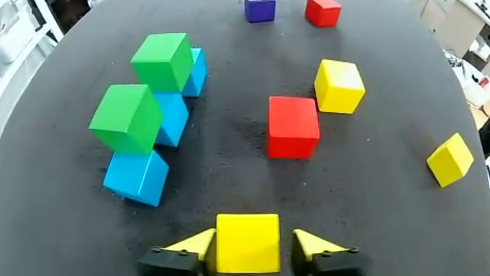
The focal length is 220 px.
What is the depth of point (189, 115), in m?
0.171
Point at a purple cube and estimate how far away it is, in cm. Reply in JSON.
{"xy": [259, 2], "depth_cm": 20.3}
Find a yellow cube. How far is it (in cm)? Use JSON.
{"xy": [248, 238], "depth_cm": 10.3}
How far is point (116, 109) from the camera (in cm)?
10.0
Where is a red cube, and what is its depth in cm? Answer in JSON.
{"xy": [293, 134], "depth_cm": 12.9}
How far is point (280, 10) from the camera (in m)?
0.243
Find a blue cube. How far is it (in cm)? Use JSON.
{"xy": [137, 176], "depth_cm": 11.4}
